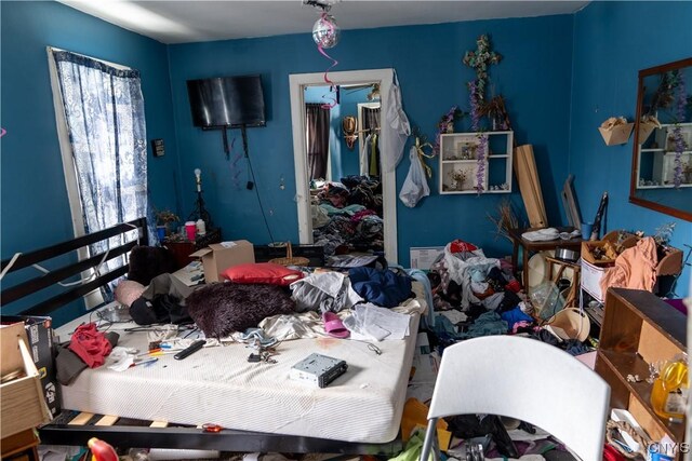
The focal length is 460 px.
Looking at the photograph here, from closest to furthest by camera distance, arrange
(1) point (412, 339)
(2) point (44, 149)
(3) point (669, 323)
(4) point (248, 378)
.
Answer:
(3) point (669, 323) → (4) point (248, 378) → (1) point (412, 339) → (2) point (44, 149)

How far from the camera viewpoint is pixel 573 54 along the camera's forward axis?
3977mm

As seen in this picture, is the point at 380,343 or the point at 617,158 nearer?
the point at 380,343

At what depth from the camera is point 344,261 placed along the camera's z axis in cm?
378

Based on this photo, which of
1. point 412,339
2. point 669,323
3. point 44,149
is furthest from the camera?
point 44,149

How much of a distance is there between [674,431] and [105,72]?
3.85 metres

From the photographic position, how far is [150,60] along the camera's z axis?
13.6 ft

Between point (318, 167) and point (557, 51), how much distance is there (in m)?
4.56

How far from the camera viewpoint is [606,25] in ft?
10.9

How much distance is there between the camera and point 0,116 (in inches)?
103

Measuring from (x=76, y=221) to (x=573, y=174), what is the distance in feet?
13.1

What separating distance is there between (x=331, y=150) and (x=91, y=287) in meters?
5.57

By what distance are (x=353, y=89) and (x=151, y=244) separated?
488 centimetres

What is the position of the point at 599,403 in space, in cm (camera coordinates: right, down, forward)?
(64, 43, 115)

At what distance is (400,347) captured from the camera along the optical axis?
2.17m

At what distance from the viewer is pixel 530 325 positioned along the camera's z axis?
315cm

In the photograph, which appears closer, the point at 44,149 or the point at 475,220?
the point at 44,149

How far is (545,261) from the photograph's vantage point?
3645 mm

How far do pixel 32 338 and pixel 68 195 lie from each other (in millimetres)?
1414

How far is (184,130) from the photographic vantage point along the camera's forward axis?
4.57 metres

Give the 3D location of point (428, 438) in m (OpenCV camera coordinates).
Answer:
(0.25, 0.63, 1.38)

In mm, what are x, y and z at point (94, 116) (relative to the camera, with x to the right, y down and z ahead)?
(-1779, -811, 3232)
